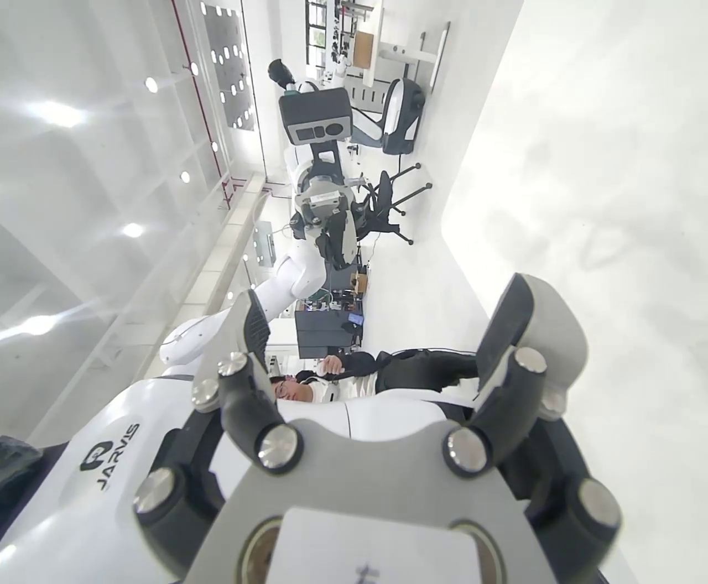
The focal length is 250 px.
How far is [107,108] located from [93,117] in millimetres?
262

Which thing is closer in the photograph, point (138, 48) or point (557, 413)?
point (557, 413)

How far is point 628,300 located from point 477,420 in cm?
25.2

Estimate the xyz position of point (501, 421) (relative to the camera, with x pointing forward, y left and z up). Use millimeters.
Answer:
(61, -31, -37)

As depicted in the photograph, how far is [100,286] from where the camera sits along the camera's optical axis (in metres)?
3.412

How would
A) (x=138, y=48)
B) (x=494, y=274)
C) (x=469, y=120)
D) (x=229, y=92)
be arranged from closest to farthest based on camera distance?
(x=494, y=274), (x=469, y=120), (x=138, y=48), (x=229, y=92)

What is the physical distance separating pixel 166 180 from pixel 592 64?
567.8cm

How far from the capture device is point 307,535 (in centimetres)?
4.7

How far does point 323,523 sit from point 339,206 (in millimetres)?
267

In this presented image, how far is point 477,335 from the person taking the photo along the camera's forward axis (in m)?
1.513

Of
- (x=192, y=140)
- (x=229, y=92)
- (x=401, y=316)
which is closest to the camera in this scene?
(x=401, y=316)

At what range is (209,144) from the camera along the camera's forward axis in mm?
5092

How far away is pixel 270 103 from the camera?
5408 millimetres

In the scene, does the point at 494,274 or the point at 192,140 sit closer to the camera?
the point at 494,274

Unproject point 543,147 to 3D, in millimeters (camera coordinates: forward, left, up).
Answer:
(313, -214, 159)

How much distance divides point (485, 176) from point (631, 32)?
0.215 m

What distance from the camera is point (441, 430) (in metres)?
0.061

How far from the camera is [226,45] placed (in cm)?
489.0

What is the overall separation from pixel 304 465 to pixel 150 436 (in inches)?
17.73

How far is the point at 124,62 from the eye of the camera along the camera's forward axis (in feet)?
11.533

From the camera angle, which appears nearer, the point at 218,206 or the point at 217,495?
the point at 217,495

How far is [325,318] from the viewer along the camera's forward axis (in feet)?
14.336

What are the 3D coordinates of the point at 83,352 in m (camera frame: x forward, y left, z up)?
(3.260, 3.865, -1.054)
